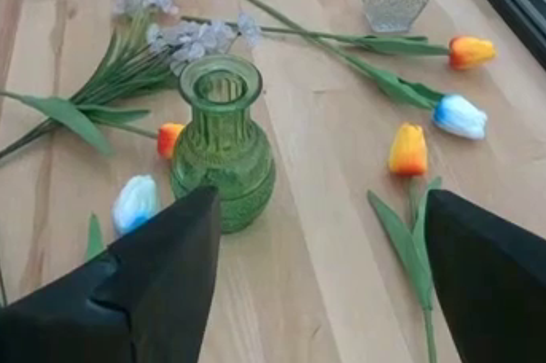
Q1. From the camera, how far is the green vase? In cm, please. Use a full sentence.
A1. From the lens, the green vase is about 32.9 centimeters away.

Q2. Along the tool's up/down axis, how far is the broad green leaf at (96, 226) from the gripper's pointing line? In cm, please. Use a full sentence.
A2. Viewed through the wrist-mounted camera, the broad green leaf at (96, 226) is displaced vertically from the gripper's boresight by 15.2 centimeters down.

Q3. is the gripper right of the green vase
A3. Yes.

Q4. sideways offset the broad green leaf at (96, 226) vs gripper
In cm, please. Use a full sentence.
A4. The horizontal offset in the image from the tool tip to the broad green leaf at (96, 226) is 14.4 centimeters to the left.

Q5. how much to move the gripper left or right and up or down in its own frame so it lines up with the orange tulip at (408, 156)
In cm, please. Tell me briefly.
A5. You'd move 9.3 centimeters to the right and 11.9 centimeters down.

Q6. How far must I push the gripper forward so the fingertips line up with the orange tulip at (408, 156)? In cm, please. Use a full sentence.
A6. The forward distance from the fingertips along the gripper's pointing direction to the orange tulip at (408, 156) is 27.8 centimeters.

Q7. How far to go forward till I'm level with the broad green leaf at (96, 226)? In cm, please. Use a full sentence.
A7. Measured along the approach axis, the fingertips are short of the broad green leaf at (96, 226) by 22.8 centimeters.

